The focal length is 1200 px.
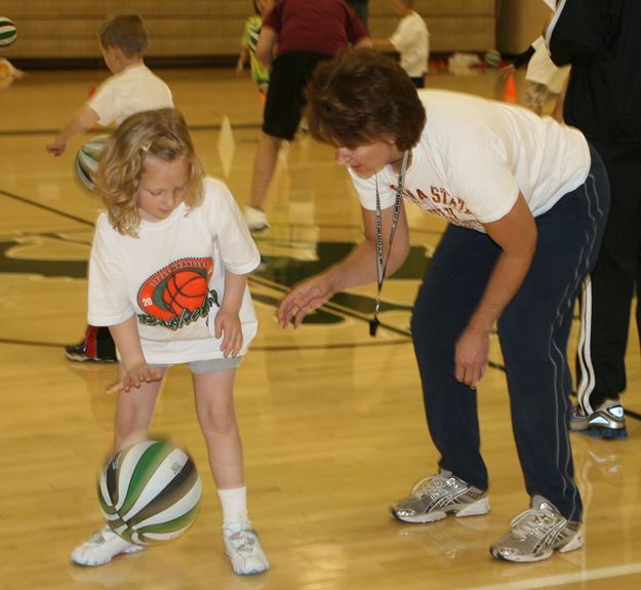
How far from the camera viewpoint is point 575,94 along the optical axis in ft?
13.8

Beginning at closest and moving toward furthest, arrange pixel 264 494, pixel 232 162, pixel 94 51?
pixel 264 494
pixel 232 162
pixel 94 51

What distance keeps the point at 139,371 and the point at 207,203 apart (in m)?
0.47

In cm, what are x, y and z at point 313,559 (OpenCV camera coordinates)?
(-2, 73, 329)

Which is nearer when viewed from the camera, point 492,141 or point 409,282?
point 492,141

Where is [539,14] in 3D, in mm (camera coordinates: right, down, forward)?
(3565, -4548, 19484)

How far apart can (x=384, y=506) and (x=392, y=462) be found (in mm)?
374

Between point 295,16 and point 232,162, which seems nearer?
point 295,16

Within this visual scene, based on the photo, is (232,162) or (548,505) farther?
(232,162)

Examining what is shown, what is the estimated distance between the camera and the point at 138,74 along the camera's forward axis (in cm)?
518

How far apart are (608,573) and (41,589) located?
1.49 meters

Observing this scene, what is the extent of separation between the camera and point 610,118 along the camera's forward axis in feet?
13.5

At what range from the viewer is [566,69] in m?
8.78

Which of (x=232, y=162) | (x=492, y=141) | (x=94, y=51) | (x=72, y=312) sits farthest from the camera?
(x=94, y=51)

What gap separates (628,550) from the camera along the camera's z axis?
336cm

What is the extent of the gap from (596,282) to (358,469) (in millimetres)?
1160

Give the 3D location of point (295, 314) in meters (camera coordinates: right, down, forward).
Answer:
(-0.07, 0.05, 3.30)

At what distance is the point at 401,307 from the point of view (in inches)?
239

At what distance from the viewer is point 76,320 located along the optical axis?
18.8 feet

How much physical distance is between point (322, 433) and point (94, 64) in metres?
15.8

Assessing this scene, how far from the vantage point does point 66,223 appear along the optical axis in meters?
7.95

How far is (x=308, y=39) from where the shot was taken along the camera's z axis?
25.5 feet

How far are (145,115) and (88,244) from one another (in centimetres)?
432
